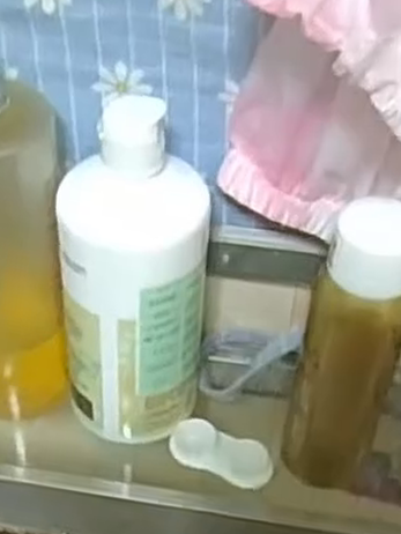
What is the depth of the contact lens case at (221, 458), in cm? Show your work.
Endpoints: (170, 433), (273, 474)
Actual span: about 5.8 cm
Span in the image = sqrt((273 - 170)^2 + (474 - 433)^2) = 111 px
Focal length: about 870 px
Distance from the camera = focal length * actual span / span in the image = 870 * 5.8 / 111 = 45.5 cm
